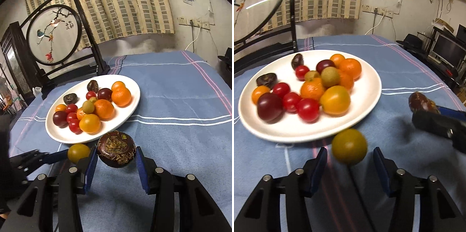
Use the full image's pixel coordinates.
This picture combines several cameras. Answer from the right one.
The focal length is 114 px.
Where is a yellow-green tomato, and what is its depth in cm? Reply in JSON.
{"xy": [349, 146], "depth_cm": 9.9}
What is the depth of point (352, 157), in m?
0.10
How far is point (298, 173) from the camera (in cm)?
7.3
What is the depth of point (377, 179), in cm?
11.5
